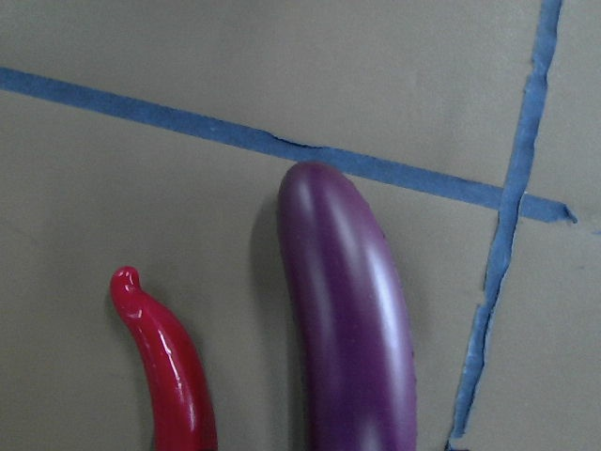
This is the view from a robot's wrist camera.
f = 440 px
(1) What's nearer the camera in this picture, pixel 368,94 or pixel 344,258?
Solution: Pixel 344,258.
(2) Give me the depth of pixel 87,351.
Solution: Approximately 18.8 centimeters.
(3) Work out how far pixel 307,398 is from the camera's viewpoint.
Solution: Approximately 16.2 centimeters.
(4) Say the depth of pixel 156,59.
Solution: Approximately 19.4 centimeters.
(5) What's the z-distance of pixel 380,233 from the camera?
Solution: Approximately 16.7 centimeters.
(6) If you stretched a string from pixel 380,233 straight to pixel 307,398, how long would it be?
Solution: Approximately 6.8 centimeters.
